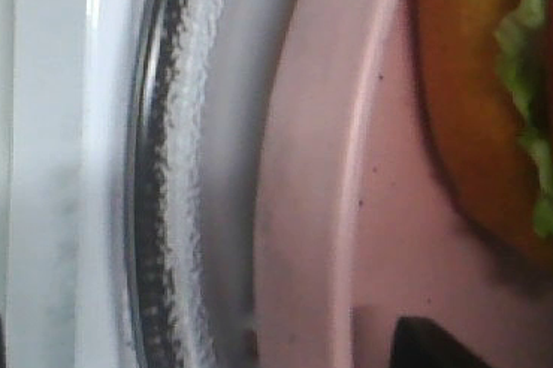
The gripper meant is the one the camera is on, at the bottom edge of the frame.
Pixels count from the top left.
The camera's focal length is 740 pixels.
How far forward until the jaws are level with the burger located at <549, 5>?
1.8cm

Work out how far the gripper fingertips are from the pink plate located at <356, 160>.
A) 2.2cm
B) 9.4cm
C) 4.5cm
C

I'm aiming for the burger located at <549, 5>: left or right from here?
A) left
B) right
B

